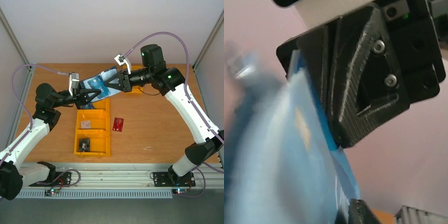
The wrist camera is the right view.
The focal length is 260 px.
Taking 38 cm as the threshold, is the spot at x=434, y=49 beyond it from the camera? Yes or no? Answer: no
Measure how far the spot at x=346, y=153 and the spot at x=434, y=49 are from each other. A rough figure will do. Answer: Roughly 65 cm in a straight line.
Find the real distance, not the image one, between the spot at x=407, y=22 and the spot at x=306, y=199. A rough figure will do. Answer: Straight line: 13 cm.
